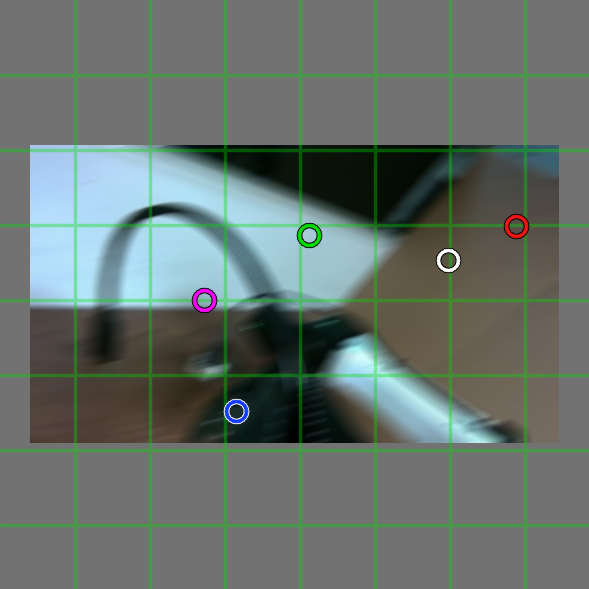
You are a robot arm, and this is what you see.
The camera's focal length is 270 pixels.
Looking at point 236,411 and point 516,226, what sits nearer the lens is point 236,411.
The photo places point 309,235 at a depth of 76cm.
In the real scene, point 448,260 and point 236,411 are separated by 80cm, point to point.
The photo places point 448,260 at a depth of 86cm.
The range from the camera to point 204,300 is 75cm.
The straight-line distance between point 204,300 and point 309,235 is 35cm.
